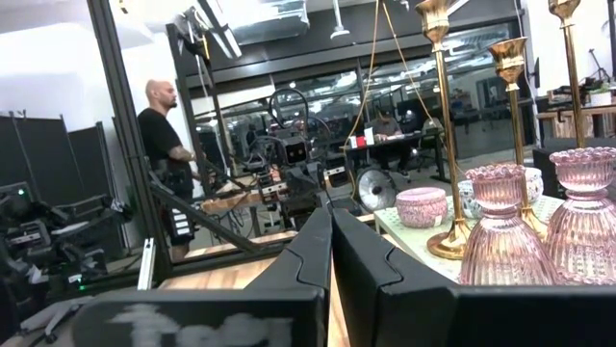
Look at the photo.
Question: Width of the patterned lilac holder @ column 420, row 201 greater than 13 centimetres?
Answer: No.

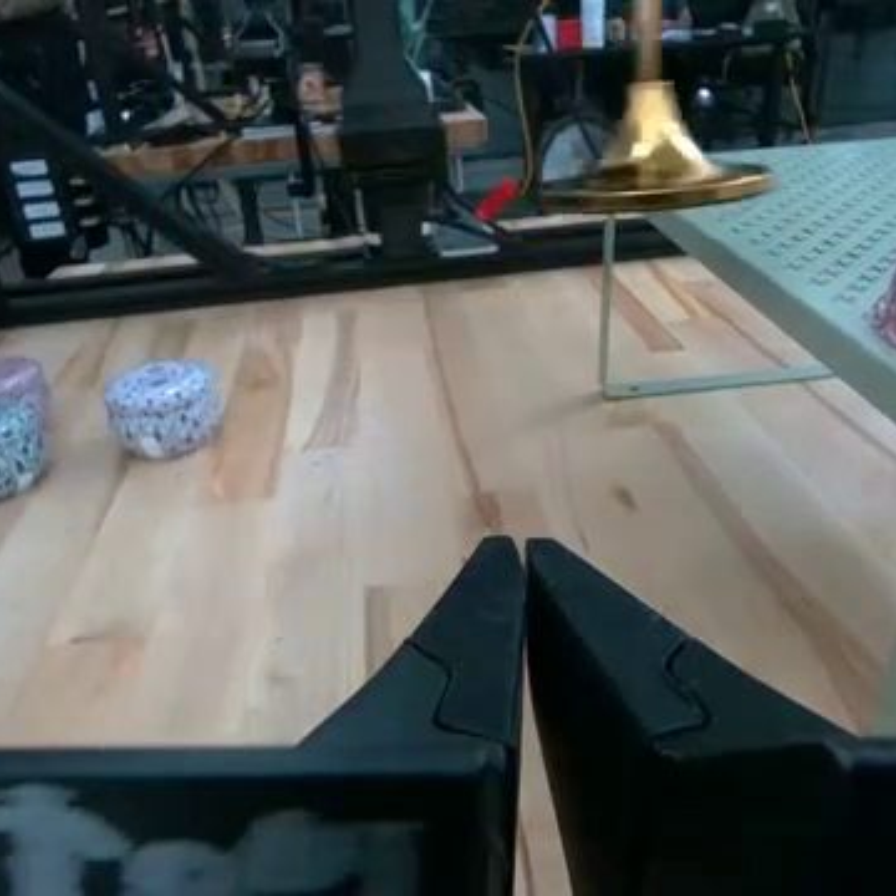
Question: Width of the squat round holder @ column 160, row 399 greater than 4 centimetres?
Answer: Yes.

